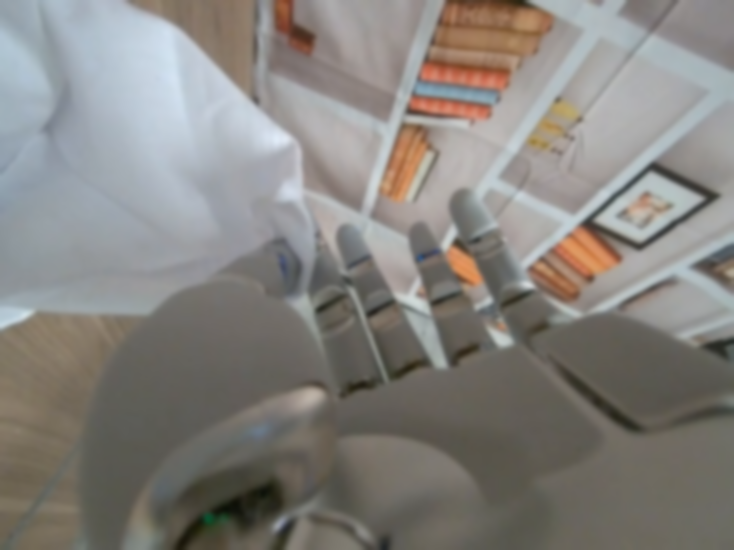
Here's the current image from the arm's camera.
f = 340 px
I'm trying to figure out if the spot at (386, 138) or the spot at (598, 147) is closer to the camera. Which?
The spot at (598, 147)
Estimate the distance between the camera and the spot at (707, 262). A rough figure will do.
515 millimetres
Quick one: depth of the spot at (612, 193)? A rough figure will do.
477 millimetres
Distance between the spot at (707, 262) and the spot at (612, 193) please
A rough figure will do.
179 millimetres
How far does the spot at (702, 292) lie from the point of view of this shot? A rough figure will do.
556 millimetres
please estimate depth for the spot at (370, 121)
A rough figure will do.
495 millimetres
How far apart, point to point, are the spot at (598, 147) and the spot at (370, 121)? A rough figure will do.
288 millimetres
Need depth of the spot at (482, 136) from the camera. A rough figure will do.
468 millimetres
